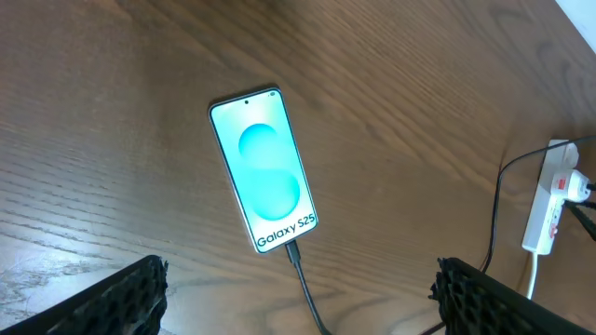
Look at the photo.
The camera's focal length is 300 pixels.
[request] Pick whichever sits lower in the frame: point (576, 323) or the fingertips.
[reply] point (576, 323)
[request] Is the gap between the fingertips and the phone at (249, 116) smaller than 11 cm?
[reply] nope
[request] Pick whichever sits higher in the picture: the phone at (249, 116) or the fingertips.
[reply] the phone at (249, 116)
